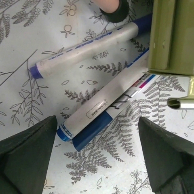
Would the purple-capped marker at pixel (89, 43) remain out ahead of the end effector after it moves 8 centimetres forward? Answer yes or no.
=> no
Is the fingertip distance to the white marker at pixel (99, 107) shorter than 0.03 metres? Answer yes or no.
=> yes
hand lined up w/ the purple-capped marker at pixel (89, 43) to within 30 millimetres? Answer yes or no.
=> no
